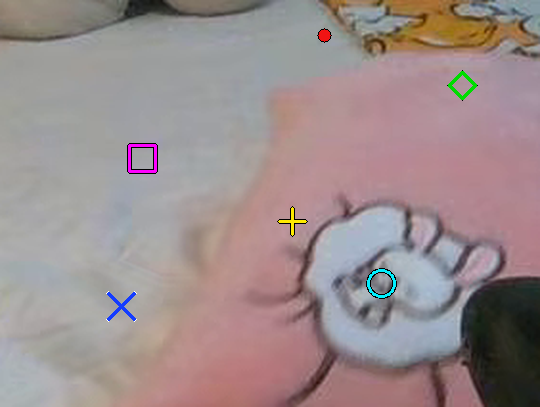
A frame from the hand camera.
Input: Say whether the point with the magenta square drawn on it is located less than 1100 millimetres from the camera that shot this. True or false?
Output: True.
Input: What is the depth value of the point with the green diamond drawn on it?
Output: 411 millimetres, roughly.
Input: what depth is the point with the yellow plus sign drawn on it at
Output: The point with the yellow plus sign drawn on it sits about 319 millimetres away.
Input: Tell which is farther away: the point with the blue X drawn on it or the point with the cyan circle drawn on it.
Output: That's the point with the blue X drawn on it.
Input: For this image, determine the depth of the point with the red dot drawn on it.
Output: I'd estimate 1104 millimetres.
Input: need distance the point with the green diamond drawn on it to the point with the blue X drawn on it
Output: Best guess: 246 millimetres.
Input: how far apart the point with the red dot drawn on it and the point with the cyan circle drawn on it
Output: roughly 862 millimetres
